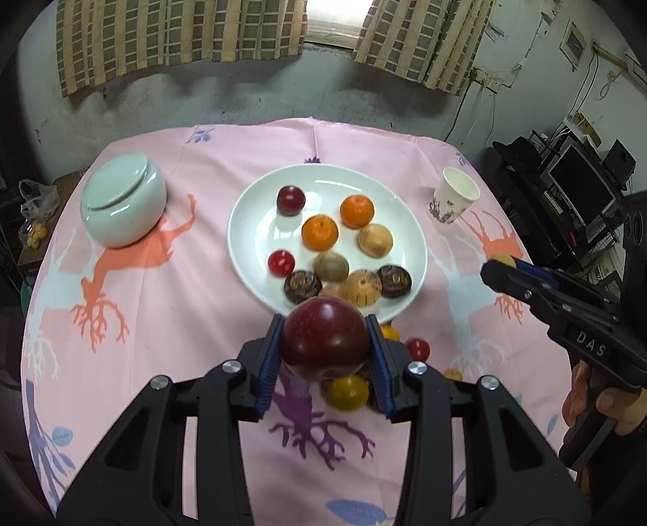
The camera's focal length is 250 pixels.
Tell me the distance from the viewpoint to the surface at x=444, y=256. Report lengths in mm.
around 353 mm

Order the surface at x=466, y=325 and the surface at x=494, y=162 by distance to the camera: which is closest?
the surface at x=466, y=325

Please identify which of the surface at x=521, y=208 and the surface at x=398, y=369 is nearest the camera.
the surface at x=398, y=369

